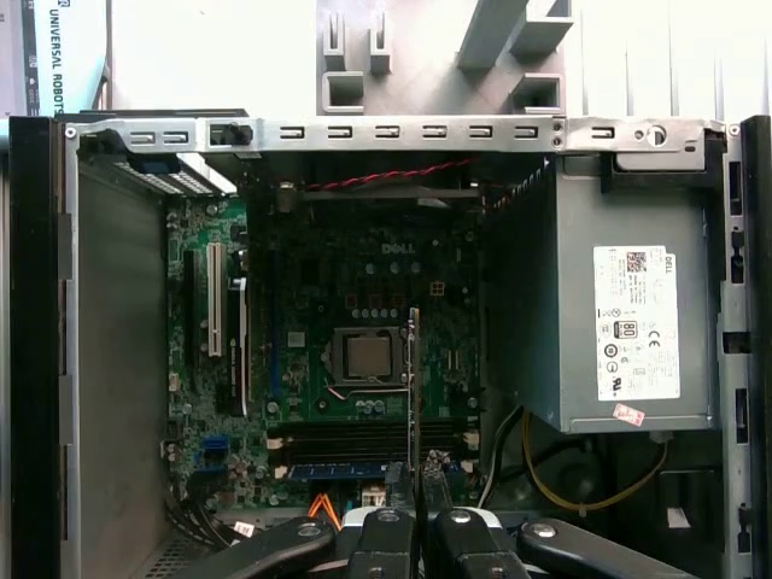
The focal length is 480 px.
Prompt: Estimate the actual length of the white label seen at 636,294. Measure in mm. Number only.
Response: 77

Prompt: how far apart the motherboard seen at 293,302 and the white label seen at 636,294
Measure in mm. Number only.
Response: 239

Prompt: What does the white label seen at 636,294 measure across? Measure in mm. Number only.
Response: 42

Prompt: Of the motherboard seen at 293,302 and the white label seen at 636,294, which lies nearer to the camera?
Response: white label

